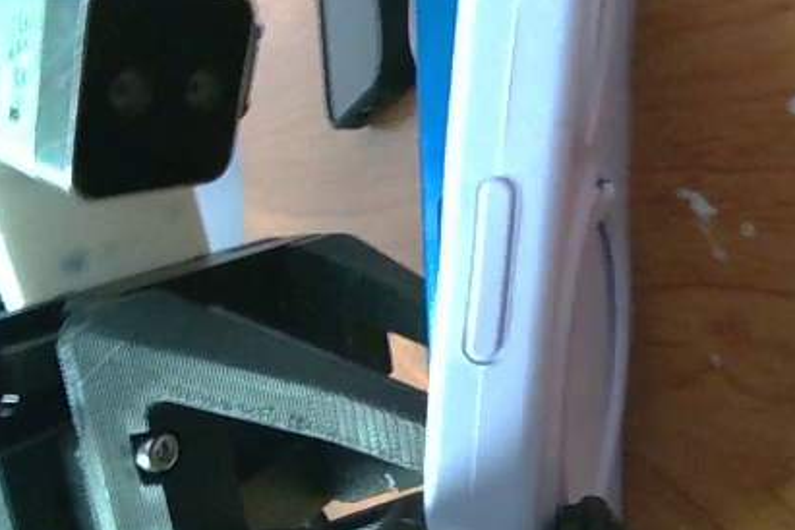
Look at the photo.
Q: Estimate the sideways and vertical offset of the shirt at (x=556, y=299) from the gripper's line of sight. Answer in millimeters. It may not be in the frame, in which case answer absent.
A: absent
Q: To center the gripper's aim on the case at (x=540, y=97), which vertical direction in the camera picture? It may not be in the frame, in which case answer absent.
A: Up.
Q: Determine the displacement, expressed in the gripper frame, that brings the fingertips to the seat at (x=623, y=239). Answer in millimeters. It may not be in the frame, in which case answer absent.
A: absent
